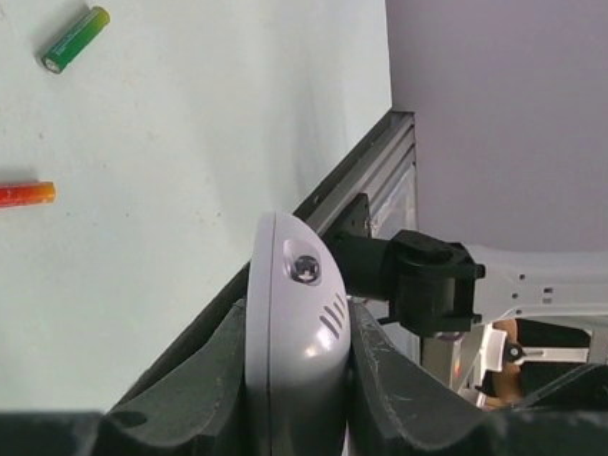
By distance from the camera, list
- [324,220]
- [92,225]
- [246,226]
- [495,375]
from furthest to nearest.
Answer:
[495,375] → [324,220] → [246,226] → [92,225]

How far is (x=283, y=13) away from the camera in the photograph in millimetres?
455

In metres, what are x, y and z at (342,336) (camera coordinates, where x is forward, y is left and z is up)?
(0.106, -0.007, -0.021)

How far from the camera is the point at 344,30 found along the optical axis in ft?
1.848

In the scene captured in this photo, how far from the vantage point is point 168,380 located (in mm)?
94

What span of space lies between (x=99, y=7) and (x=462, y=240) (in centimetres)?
69.1

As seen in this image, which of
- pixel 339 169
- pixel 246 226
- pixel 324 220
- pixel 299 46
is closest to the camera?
pixel 246 226

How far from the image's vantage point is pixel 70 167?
0.287 meters

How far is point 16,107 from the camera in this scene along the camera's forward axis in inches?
10.05

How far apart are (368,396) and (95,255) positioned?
0.833 ft

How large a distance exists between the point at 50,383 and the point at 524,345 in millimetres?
1487

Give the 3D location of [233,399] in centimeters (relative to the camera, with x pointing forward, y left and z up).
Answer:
(8.7, 1.1, -2.7)

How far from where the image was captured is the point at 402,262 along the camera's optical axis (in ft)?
1.656

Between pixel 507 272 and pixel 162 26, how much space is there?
0.350m

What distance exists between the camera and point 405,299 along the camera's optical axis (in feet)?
1.665

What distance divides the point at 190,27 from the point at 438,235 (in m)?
0.609

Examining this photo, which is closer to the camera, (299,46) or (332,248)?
(299,46)

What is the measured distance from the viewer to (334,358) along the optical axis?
0.102 m

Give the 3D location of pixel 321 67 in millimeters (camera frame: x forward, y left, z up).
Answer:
(526, -16, 150)

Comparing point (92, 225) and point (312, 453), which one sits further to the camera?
point (92, 225)

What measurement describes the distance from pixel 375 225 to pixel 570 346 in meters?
1.084

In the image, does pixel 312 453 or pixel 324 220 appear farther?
pixel 324 220

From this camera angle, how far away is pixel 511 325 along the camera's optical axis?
5.097 feet
